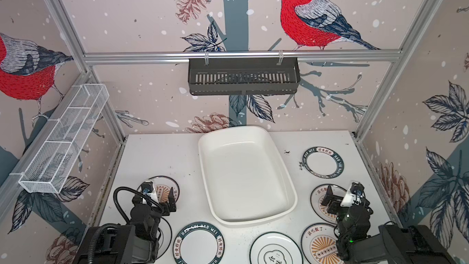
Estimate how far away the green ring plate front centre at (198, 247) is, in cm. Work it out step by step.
True span: about 17.5 cm
Endpoints: (176, 259), (221, 235)
Span in the image = sqrt((221 - 176)^2 + (259 - 235)^2) = 51 px
Focal length: about 250 px
Distance = focal length * true span / span in the image = 250 * 17.5 / 51 = 85.8 cm
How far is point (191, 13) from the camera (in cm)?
86.1
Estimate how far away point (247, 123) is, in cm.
122.2
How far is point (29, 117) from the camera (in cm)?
73.4
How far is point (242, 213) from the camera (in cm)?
95.3
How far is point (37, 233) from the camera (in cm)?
74.0
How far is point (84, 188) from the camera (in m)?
0.98
